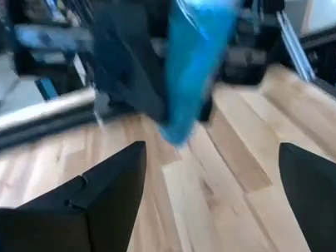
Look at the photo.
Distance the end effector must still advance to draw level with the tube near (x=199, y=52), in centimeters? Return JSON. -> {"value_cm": 0.7}
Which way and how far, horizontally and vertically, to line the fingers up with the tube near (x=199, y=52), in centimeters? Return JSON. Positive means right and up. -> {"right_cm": -0.6, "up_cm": 4.2}
